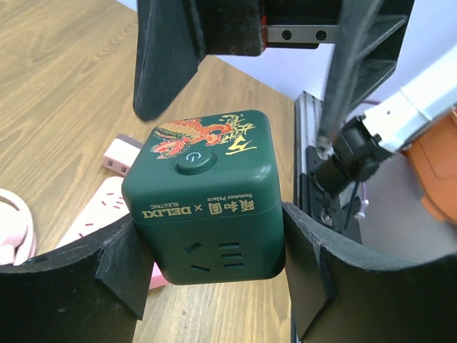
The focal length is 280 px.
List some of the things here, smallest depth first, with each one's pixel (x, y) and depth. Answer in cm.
1. pink power strip: [107, 205], 29.4 cm
2. orange chair: [433, 156], 71.1 cm

